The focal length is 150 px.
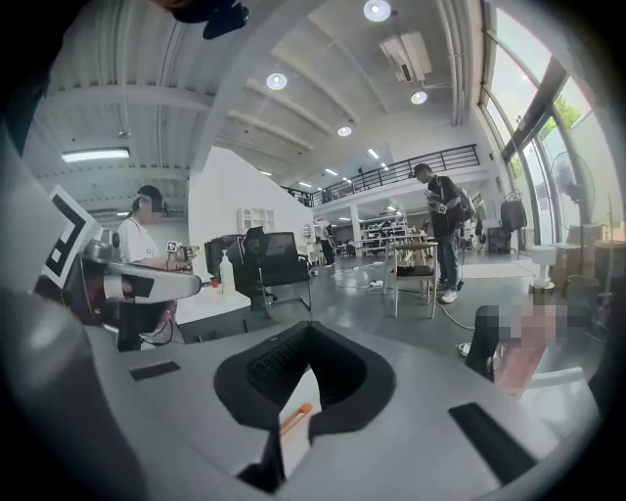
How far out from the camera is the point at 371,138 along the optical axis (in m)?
4.719

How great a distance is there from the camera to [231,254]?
7.137 ft

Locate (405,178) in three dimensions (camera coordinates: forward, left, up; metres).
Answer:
(4.512, -3.287, 2.527)

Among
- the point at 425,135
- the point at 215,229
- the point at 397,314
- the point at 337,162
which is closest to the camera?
the point at 397,314

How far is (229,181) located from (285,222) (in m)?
1.951

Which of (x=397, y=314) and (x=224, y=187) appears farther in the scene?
(x=224, y=187)

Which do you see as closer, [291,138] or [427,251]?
[427,251]

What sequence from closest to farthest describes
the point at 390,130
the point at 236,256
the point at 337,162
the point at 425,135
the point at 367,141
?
the point at 236,256
the point at 425,135
the point at 390,130
the point at 367,141
the point at 337,162

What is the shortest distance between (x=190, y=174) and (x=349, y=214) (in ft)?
19.053

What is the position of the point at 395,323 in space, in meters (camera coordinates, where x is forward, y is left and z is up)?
(1.142, -0.732, -0.663)

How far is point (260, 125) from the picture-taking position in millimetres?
4388

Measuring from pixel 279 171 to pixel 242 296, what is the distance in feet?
25.604

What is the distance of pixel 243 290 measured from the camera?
2074 mm

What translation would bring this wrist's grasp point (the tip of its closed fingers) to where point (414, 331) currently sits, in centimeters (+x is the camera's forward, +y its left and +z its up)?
(86.5, -82.1, -61.2)

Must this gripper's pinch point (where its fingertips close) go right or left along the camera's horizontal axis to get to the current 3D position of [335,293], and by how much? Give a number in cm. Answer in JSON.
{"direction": "right", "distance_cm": 33.2}

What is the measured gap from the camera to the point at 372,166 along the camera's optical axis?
5434mm

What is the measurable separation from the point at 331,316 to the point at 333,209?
5617mm

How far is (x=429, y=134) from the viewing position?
3.419 meters

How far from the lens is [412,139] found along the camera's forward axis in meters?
3.859

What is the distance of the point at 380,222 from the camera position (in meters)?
5.494

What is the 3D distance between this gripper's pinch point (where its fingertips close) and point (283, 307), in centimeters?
186.7

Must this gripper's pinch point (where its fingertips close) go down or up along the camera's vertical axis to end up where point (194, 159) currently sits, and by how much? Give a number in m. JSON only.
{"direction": "up", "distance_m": 1.581}

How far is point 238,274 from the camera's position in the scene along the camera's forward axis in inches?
81.03

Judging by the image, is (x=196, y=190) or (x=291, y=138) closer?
(x=196, y=190)

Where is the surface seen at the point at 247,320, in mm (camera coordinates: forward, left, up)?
(774, 382, -416)

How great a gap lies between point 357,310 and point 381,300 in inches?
14.59

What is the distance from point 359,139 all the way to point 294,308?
641.5 centimetres
